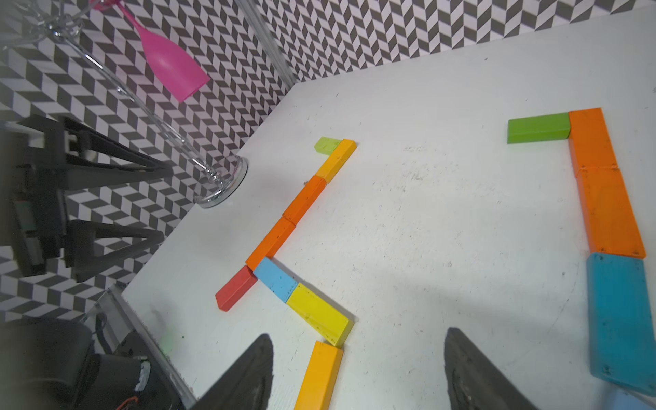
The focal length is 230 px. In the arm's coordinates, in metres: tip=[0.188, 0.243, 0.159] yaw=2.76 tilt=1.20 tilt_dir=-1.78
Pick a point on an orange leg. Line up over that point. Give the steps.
Orange leg: at (319, 376)
Going straight down, the gripper lands at: (413, 385)
Gap right in the picture ≈ -0.086 m
Gap up in the picture ≈ 0.008 m
Picture right, in the arm's axes = (cos(yaw), sin(yaw)) = (cos(2.76), sin(2.76)) = (-0.928, 0.372)
Picture up, in the arm's axes = (-sin(yaw), cos(yaw)) = (-0.372, -0.928)
Move = gap right * picture right + gap up * picture up = -0.086 * (-0.928, 0.372) + 0.008 * (-0.372, -0.928) = (0.077, -0.039) m
Target = tip + move = (0.188, 0.243) + (0.077, -0.039) = (0.265, 0.204) m
Distance to move = sqrt(0.077^2 + (-0.039)^2) = 0.086 m
Lined up before the move (within 0.02 m)? 0.086 >= 0.02, so no
